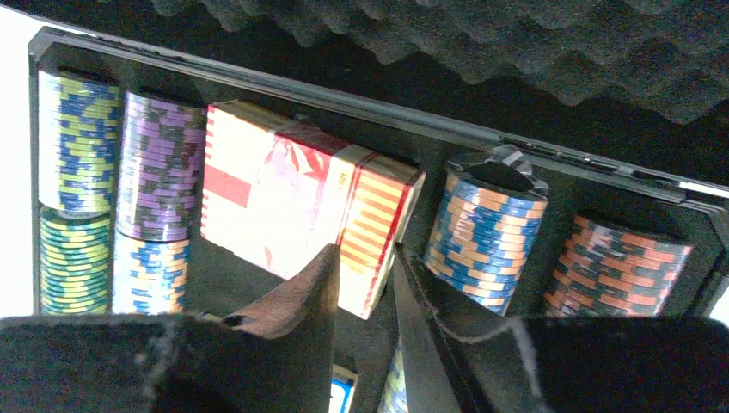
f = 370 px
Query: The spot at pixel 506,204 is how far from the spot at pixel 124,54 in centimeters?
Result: 18.8
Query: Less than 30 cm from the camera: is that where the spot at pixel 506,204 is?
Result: Yes.
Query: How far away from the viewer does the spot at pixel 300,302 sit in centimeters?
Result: 8.5
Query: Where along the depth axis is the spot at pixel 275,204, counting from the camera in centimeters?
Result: 15.3
